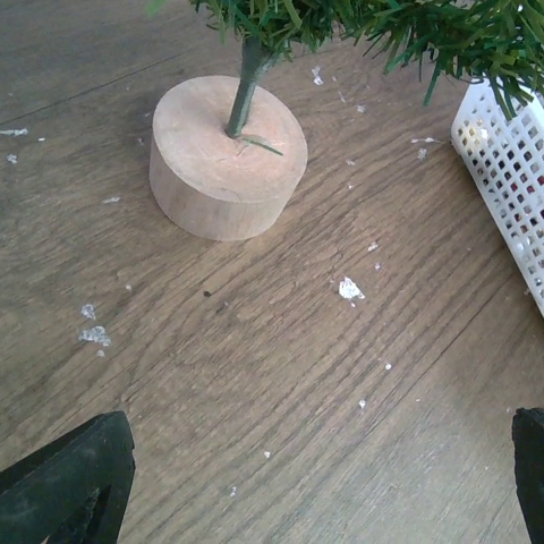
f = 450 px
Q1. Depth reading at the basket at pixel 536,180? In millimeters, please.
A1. 318 mm.

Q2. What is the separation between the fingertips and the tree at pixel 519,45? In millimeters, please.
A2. 114 mm.

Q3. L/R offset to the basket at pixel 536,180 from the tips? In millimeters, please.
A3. 156 mm right.

